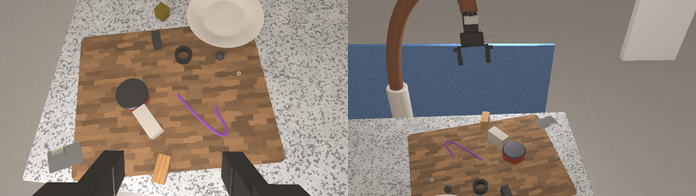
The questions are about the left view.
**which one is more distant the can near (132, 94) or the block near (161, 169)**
The can.

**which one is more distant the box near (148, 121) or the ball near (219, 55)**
The ball.

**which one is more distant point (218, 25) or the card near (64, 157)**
Point (218, 25).

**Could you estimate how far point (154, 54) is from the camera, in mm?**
517 mm.

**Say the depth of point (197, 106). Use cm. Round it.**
47 cm.

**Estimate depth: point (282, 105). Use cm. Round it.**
46 cm.

